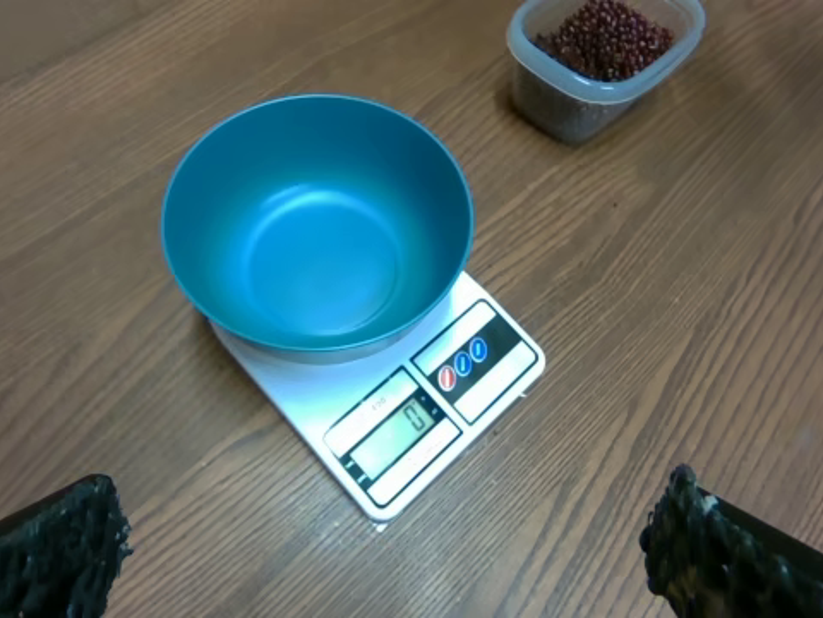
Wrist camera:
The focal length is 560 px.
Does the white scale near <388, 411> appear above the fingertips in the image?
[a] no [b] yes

b

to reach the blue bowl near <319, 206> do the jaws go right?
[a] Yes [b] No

b

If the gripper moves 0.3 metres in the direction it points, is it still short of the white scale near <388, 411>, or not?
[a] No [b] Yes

a

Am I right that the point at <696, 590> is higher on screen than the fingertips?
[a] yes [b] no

b

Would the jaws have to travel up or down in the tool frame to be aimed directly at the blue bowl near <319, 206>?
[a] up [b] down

b

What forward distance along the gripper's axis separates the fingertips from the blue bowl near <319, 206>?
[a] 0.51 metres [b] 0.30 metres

b

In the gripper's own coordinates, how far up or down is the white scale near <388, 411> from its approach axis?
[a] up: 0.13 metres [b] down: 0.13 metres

b

